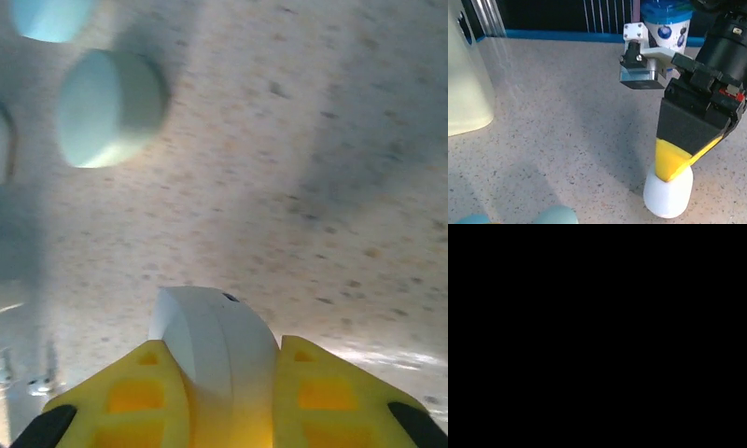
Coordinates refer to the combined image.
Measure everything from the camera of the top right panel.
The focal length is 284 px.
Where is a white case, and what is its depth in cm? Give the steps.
Pixel: (667, 193)
Opposite edges: (644, 190), (690, 192)
Apparent size = √((690 - 644)² + (192 - 190)²) = 46 px
True size ≈ 4.4 cm
Depth = focal length · true size / apparent size = 284 · 4.4 / 46 = 27.2 cm
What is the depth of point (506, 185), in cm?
31.7
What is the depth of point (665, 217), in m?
0.26
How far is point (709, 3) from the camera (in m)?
0.23
